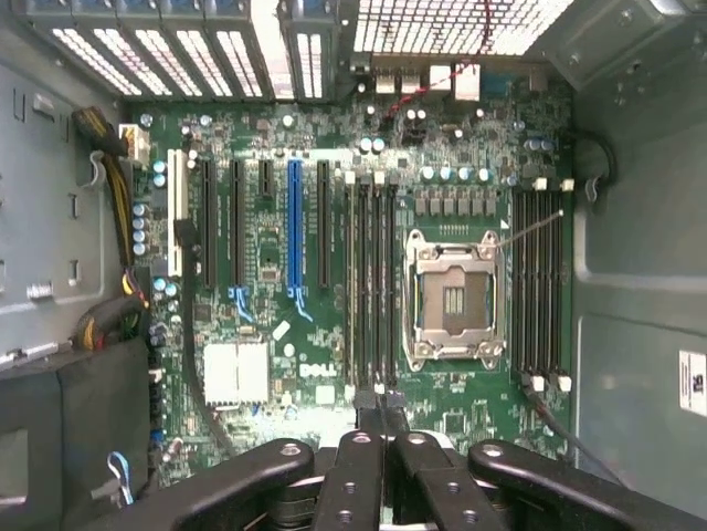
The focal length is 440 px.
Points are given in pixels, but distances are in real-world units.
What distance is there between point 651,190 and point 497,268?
107 mm

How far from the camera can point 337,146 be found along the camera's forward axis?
316 mm

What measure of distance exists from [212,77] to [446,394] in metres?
0.270

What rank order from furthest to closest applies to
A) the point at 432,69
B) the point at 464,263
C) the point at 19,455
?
the point at 464,263 → the point at 432,69 → the point at 19,455

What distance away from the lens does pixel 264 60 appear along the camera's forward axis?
0.814ft

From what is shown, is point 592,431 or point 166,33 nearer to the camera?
point 166,33

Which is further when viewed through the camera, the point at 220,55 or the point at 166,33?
the point at 220,55

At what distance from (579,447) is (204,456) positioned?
262 millimetres

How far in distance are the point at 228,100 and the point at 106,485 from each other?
24.7cm

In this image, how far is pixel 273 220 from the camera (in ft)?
1.030

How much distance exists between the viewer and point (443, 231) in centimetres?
32.1

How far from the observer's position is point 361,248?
1.033 ft

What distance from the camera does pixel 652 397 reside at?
250 millimetres

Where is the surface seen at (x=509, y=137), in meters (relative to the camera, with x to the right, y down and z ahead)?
(0.117, -0.099, 0.323)

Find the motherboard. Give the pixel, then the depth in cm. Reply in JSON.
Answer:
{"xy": [265, 332], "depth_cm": 31.5}

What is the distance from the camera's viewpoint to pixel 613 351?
28.4 cm

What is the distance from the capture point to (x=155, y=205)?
30.5 cm

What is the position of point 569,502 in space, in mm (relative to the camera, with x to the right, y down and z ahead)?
(43, 46, 85)
